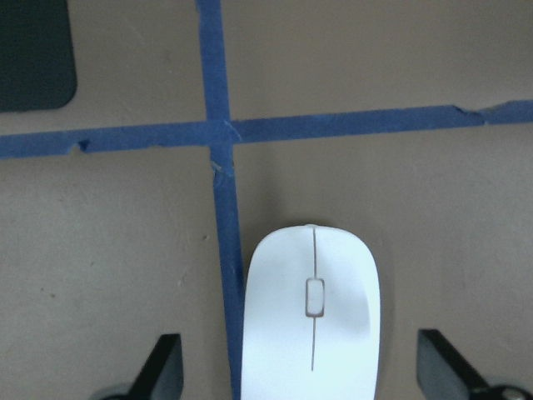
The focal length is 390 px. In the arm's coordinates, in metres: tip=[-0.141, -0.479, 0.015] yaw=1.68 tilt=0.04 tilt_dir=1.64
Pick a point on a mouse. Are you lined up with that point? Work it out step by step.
Mouse: pixel (311, 329)
Going straight down, the gripper lands at: (294, 331)
Gap right in the picture ≈ 0.007 m
Gap up in the picture ≈ 0.001 m
Picture right, in the arm's axes = (cos(yaw), sin(yaw)) = (cos(1.68), sin(1.68)) = (-0.109, 0.994)
Picture up, in the arm's axes = (-sin(yaw), cos(yaw)) = (-0.994, -0.109)
Move = gap right × picture right + gap up × picture up = 0.007 × (-0.109, 0.994) + 0.001 × (-0.994, -0.109) = (-0.002, 0.007) m
Goal = tip + move = (-0.141, -0.479) + (-0.002, 0.007) = (-0.143, -0.472) m
Length of the move = √((-0.002)² + 0.007²) = 0.007 m
Lined up (within 0.02 m)? 0.007 < 0.02, so yes
